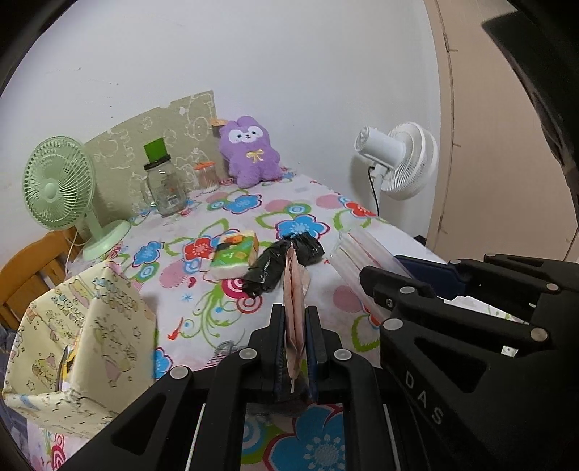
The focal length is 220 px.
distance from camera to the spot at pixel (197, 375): 69 millimeters.
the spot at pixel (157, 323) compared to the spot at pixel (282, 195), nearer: The spot at pixel (157, 323).
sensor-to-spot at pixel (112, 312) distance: 137 millimeters.
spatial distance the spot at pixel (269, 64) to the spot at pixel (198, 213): 491 millimeters.
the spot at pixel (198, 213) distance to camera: 443 millimeters.
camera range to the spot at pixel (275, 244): 244 millimeters.
